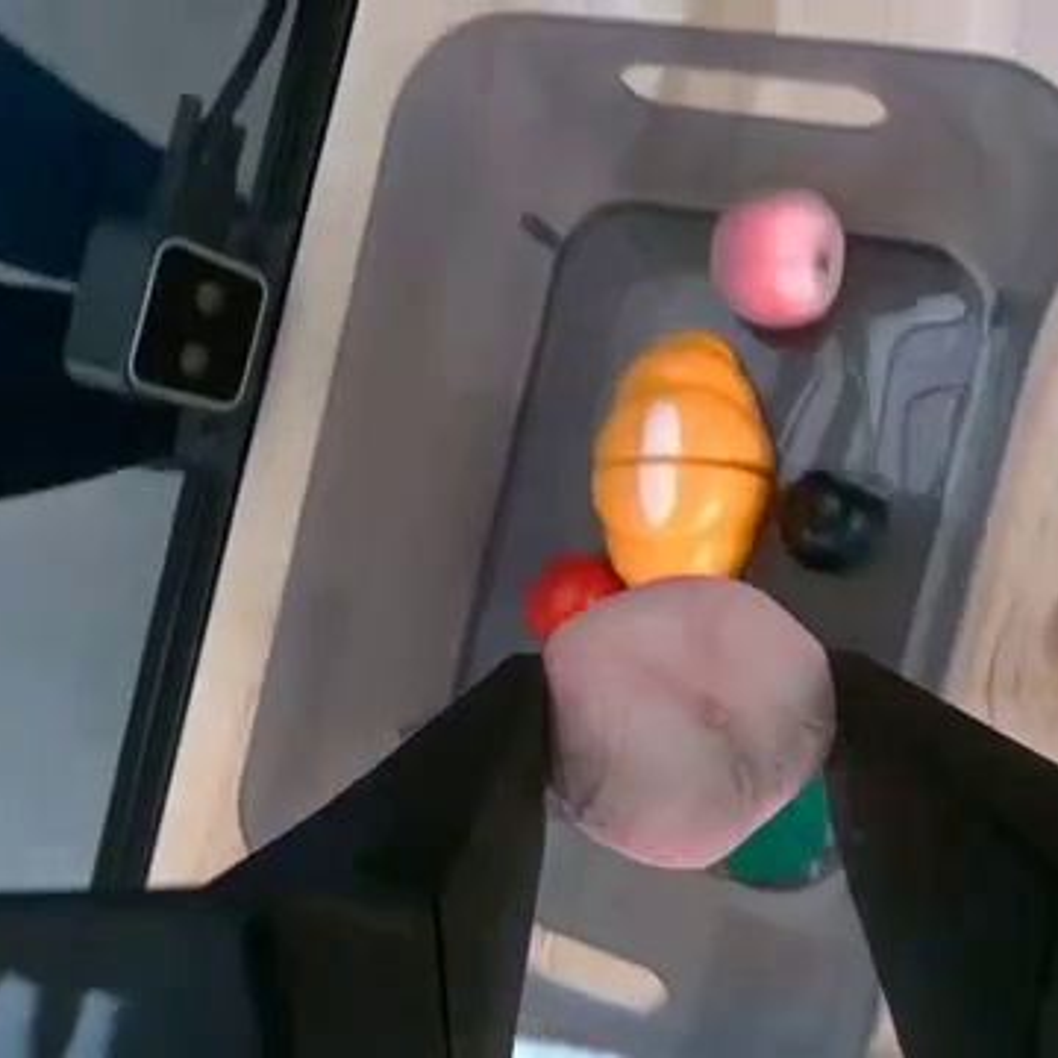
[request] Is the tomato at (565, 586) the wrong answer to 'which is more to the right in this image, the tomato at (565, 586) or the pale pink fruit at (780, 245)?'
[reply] yes
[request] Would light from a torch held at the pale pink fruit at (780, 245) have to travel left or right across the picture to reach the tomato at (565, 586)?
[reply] left
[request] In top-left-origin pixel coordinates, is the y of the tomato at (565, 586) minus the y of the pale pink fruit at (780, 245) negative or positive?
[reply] positive
